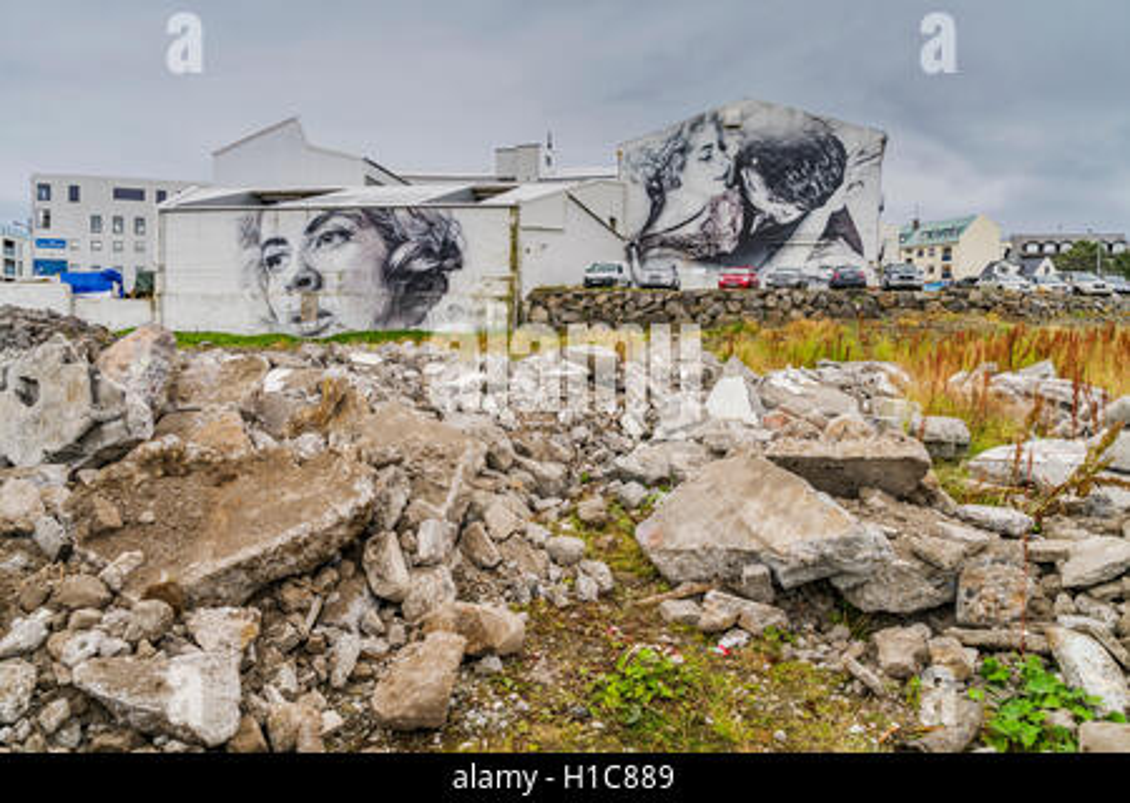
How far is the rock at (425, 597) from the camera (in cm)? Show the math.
Edges: (417, 569), (417, 622)
Actual size ≈ 26.9 cm
Size in pixels = 622 - 569 = 53 px
Focal length ≈ 700 px
Depth = focal length * actual size / size in pixels = 700 * 26.9 / 53 = 355.3 cm
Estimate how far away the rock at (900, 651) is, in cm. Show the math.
Edges: (871, 645), (928, 645)
Actual size ≈ 25.6 cm
Size in pixels = 928 - 871 = 57 px
Depth = focal length * actual size / size in pixels = 700 * 25.6 / 57 = 314.4 cm
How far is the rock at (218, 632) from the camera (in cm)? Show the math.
Edges: (185, 628), (260, 630)
Actual size ≈ 31.6 cm
Size in pixels = sqrt((260 - 185)^2 + (630 - 628)^2) = 75 px
Depth = focal length * actual size / size in pixels = 700 * 31.6 / 75 = 294.9 cm
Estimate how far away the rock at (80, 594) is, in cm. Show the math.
Edges: (49, 597), (111, 594)
Actual size ≈ 26.0 cm
Size in pixels = sqrt((111 - 49)^2 + (597 - 594)^2) = 62 px
Depth = focal length * actual size / size in pixels = 700 * 26.0 / 62 = 293.5 cm
